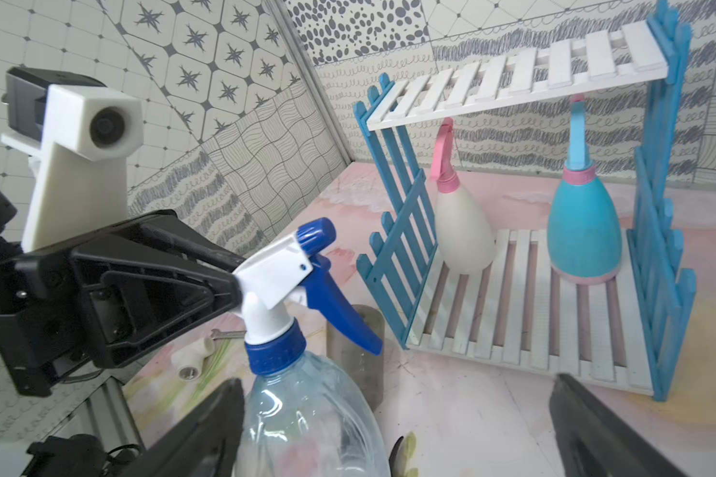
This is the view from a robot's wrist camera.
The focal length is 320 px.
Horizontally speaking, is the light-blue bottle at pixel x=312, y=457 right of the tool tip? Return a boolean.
false
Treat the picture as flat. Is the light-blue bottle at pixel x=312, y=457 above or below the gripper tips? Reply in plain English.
The light-blue bottle at pixel x=312, y=457 appears below the gripper tips in the picture.
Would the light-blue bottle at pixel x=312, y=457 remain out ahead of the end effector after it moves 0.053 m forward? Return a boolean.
false
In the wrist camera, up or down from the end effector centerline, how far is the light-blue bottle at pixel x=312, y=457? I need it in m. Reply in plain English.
Estimate: 0.092 m down.
